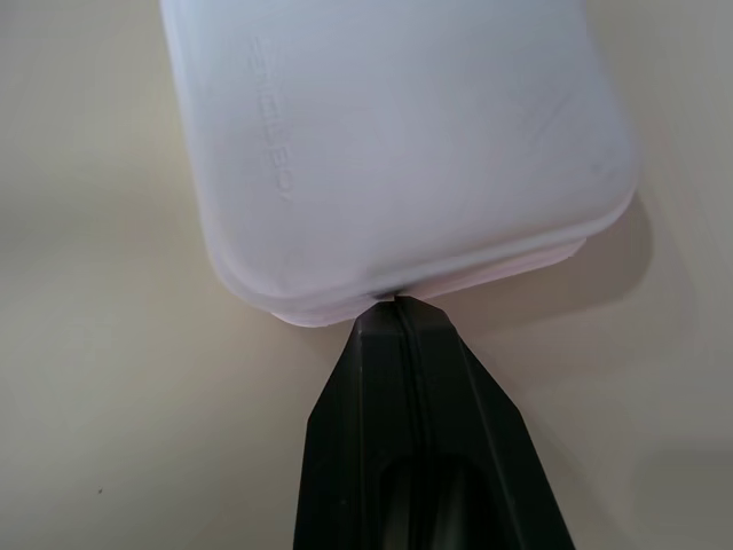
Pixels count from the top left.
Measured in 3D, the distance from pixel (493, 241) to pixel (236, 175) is five centimetres.
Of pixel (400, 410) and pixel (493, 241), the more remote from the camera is pixel (493, 241).
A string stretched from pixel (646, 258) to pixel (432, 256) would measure seven centimetres.
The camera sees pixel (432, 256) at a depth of eight centimetres.
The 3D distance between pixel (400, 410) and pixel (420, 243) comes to three centimetres.
